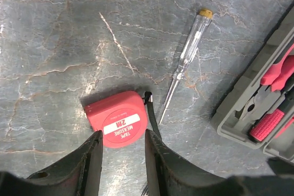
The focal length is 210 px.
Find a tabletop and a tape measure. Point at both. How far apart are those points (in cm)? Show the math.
Tabletop: at (15, 61), depth ≈ 17.4 cm
Tape measure: at (115, 119), depth ≈ 21.2 cm
Offset across the image ≈ 9.6 cm
Depth offset = 21.2 − 17.4 = 3.8 cm
Total distance = √(offset across the image² + depth offset²) = √(9.6² + 3.8²) = 10.3 cm
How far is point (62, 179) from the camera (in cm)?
6.6
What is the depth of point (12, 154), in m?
0.21
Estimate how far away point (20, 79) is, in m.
0.18
